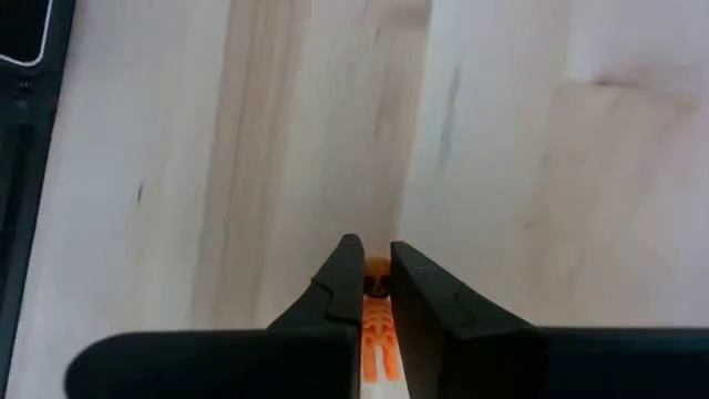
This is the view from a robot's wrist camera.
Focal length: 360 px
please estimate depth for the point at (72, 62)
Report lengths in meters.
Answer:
0.141 m.
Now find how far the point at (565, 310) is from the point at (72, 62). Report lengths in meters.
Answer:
0.202 m.
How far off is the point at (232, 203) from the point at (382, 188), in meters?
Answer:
0.055 m.
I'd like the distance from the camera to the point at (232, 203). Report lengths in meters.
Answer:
0.131 m.
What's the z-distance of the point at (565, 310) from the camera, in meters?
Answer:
0.115 m.
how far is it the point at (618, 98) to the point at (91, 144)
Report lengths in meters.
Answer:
0.190 m.
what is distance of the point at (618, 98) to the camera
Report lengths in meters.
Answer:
0.116 m.
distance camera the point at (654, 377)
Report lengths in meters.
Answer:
0.036 m.
